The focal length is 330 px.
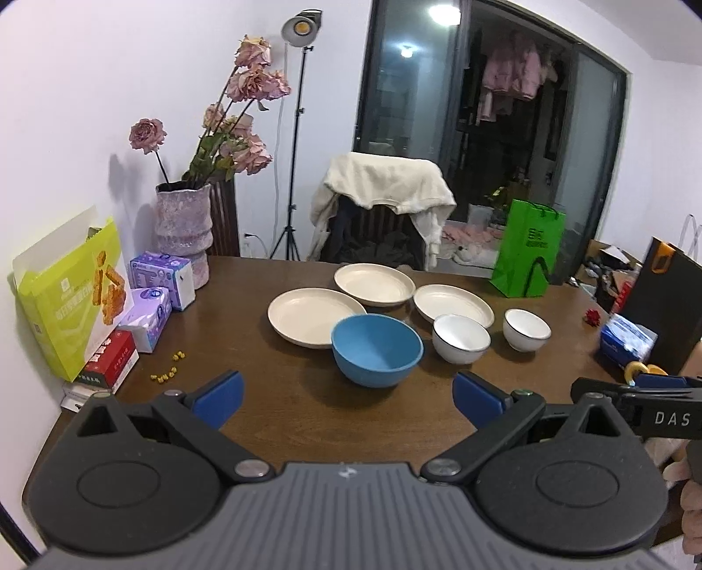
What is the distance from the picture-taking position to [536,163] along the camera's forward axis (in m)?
3.639

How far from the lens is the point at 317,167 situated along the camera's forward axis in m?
1.957

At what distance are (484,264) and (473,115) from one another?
5.555ft

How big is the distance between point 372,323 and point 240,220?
1.463 m

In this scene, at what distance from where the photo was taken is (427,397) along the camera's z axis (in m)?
0.536

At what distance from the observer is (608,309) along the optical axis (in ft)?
4.511

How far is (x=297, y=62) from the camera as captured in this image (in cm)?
151.5

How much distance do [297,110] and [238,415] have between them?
173.2 centimetres

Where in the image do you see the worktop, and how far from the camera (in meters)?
[272, 422], 0.453 meters

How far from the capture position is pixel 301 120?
5.737ft

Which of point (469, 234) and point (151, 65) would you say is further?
point (469, 234)

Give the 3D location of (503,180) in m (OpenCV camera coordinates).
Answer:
(2.123, -1.545, 3.970)

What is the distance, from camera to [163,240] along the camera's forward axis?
647mm

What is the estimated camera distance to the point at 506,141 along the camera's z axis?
3.623m

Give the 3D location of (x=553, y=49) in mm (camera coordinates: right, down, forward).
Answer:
(2133, -2540, 2189)

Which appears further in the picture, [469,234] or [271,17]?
[469,234]

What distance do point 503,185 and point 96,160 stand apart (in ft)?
14.987

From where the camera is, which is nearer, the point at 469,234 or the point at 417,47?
the point at 417,47
